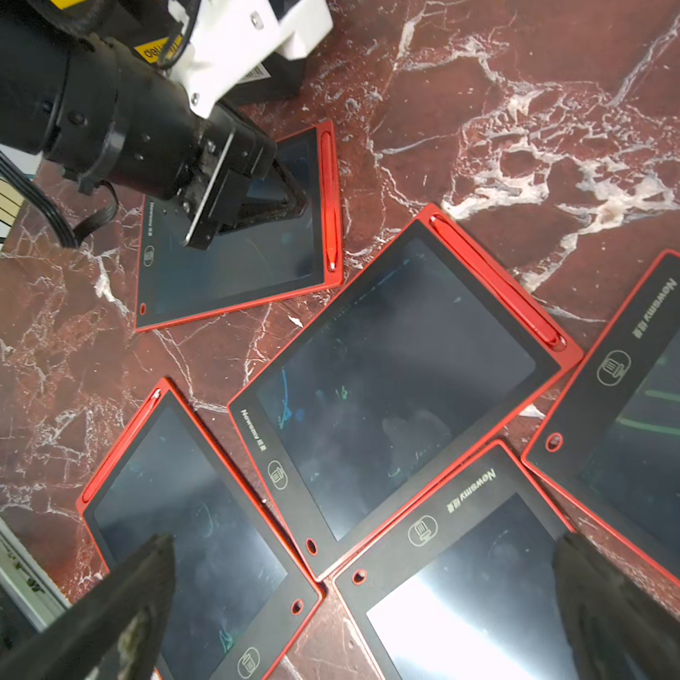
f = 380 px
claw alignment to the stylus located at (463, 249) - Right 6.9 cm / up 1.8 cm
TCP to the stylus located at (463, 249) along tool axis - 20.2 cm
the writing tablet located at (433, 348) from gripper fingertips - 17.9 cm
